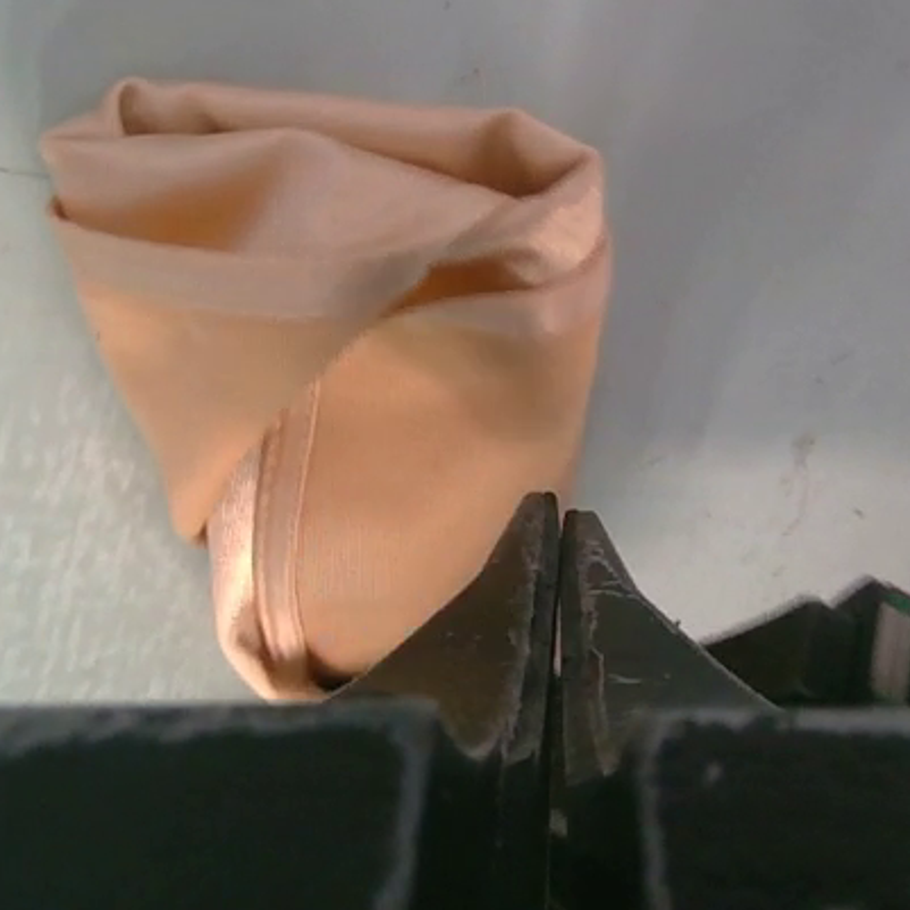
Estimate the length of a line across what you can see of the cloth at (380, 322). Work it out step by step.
Actual size ≈ 8.4 cm
Endpoints: (137, 423), (605, 229)
Size in the image = sqrt((605 - 137)^2 + (423 - 229)^2) = 507 px
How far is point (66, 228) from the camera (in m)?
0.136
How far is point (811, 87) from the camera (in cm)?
22.9
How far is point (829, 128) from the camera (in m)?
0.239
